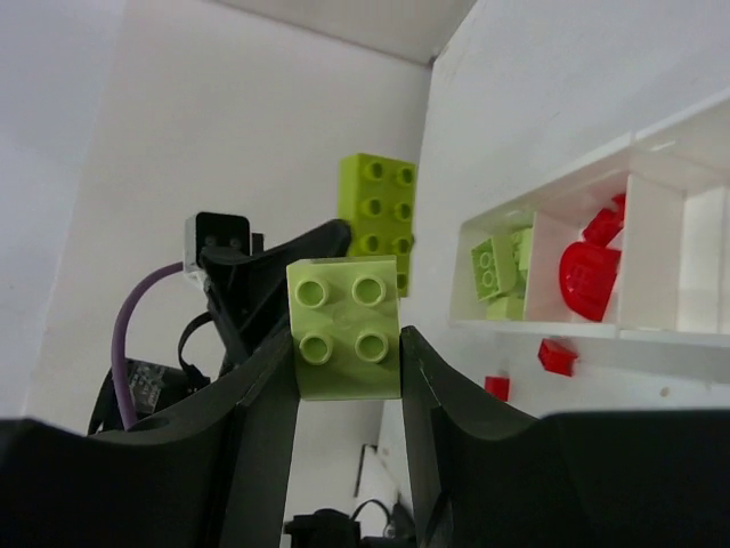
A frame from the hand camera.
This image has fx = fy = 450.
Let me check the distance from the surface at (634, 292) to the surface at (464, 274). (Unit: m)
0.171
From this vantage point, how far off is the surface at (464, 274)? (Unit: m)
0.390
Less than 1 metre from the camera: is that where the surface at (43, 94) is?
Yes.
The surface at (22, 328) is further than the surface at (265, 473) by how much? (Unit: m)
0.600
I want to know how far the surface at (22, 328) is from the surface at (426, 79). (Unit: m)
0.819
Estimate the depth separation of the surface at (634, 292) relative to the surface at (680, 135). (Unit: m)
0.032
